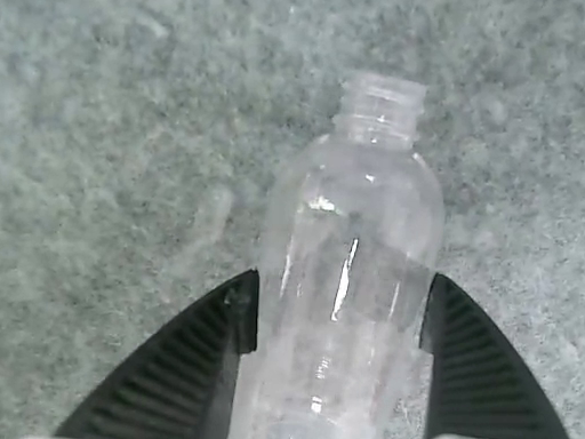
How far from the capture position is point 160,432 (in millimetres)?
84

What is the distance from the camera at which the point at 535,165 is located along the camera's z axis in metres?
0.15

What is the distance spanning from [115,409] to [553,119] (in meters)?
0.13

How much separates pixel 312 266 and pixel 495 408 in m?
0.07

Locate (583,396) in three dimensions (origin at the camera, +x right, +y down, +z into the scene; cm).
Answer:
(10.3, 6.3, 18.1)

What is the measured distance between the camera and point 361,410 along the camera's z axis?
0.516 ft

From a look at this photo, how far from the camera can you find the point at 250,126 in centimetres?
13.7

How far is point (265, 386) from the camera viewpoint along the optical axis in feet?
0.50

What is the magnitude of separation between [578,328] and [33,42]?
183 millimetres

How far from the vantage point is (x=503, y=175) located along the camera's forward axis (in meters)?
0.15

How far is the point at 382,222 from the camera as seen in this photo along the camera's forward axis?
140mm

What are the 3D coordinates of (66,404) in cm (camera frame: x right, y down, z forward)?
(-6.8, 5.6, 16.2)

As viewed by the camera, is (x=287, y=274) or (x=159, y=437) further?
(x=287, y=274)

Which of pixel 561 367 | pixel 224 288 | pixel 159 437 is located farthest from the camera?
pixel 561 367

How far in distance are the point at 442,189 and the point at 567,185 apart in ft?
0.13

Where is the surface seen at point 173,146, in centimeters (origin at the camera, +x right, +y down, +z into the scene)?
(-3.2, -1.9, 13.7)

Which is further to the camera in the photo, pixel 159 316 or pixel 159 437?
pixel 159 316

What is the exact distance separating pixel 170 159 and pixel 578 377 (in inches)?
6.12

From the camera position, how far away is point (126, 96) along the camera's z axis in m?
0.13

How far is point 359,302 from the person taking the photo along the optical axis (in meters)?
0.14

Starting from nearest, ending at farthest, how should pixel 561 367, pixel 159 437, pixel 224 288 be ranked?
pixel 159 437, pixel 224 288, pixel 561 367

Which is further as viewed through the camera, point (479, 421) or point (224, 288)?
point (224, 288)
